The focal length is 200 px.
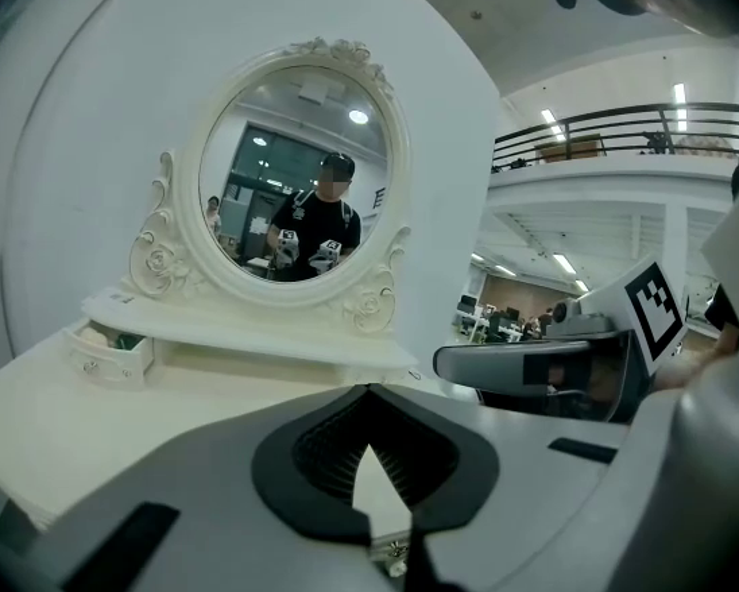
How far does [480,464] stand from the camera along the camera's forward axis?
45 mm

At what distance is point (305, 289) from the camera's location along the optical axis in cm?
45.9

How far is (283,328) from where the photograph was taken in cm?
45.7

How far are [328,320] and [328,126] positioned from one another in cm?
50.0

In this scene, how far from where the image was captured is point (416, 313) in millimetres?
636

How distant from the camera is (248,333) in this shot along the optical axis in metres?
0.380

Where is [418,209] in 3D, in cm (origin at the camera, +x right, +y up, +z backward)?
(14.0, 24.3, -54.0)

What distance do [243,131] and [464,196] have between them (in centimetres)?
68.5

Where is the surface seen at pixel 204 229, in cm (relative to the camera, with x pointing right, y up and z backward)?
(-34.7, 13.8, -34.3)

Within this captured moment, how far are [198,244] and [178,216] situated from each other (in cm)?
7.6

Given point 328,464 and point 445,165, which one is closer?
point 328,464

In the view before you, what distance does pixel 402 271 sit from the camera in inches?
22.13

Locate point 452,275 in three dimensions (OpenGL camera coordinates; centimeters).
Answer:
(29.3, 7.0, -69.0)

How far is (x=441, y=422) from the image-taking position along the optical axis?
2.70 inches

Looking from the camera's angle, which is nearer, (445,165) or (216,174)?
(216,174)

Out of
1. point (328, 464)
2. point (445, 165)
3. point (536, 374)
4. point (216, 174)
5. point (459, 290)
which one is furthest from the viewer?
point (459, 290)

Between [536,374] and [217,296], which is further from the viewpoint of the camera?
[217,296]

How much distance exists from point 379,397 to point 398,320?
51.5cm

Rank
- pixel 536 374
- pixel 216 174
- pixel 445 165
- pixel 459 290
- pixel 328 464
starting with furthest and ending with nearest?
pixel 459 290 → pixel 445 165 → pixel 216 174 → pixel 536 374 → pixel 328 464

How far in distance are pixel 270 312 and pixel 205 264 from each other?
6.92 inches

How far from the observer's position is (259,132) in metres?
0.357

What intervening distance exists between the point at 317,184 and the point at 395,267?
11.62 inches

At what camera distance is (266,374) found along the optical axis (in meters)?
0.407
